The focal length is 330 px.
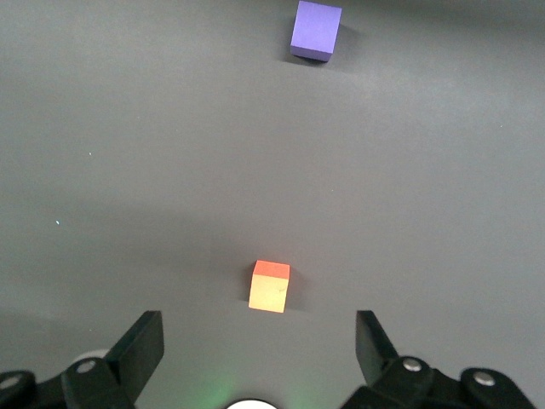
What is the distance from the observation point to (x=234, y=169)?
0.564 meters

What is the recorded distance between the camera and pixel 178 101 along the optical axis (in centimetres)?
54.6

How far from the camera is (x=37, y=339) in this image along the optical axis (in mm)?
662

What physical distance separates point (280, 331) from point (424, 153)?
0.409 m

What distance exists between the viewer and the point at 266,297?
0.546 meters

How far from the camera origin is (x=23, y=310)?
65.1 centimetres

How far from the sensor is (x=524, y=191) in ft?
1.773

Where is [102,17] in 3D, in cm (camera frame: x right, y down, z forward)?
(-27.8, -30.4, 52.6)

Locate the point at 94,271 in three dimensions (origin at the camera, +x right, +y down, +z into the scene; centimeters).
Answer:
(-34.2, 12.5, 62.3)

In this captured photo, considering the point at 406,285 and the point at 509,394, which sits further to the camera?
the point at 406,285

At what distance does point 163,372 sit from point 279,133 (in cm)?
52.4

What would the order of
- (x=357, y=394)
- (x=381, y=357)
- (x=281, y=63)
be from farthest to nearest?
(x=281, y=63) > (x=381, y=357) > (x=357, y=394)

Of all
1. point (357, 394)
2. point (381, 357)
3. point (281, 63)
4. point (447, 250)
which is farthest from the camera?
point (447, 250)

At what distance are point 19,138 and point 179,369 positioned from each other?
52.4 centimetres

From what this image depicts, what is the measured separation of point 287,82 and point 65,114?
387 millimetres

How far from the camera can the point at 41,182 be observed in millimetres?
594

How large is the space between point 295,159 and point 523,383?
23.58 inches

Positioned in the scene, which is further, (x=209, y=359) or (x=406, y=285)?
(x=209, y=359)

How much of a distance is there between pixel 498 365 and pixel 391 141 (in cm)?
47.1

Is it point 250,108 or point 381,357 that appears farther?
point 250,108

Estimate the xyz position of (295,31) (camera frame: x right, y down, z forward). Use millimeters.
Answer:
(28, -243, 458)

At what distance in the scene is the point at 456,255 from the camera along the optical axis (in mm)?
570

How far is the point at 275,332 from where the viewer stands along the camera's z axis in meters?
0.625
